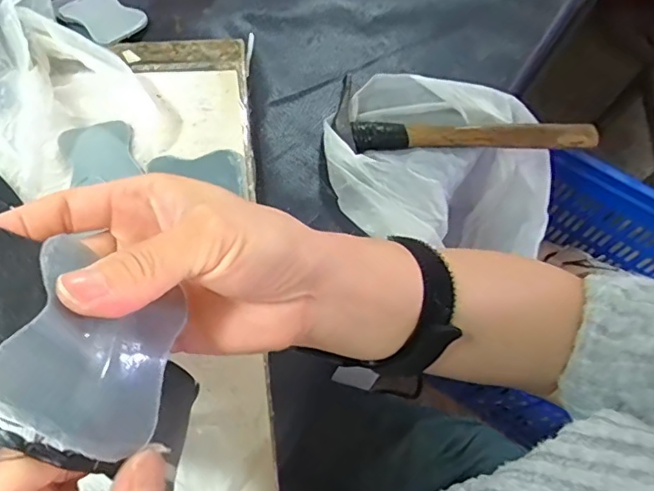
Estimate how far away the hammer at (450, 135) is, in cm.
47.4
